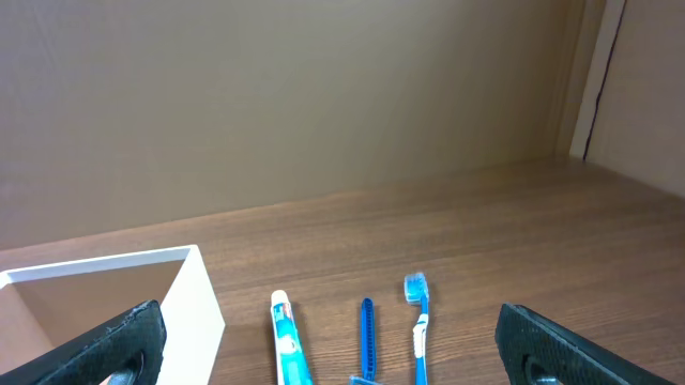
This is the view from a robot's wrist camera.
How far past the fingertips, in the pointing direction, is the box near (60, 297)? It's 0.183 m.
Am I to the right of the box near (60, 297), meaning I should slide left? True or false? True
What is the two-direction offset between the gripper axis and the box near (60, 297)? The gripper should go 0.268 m left and 0.158 m down.
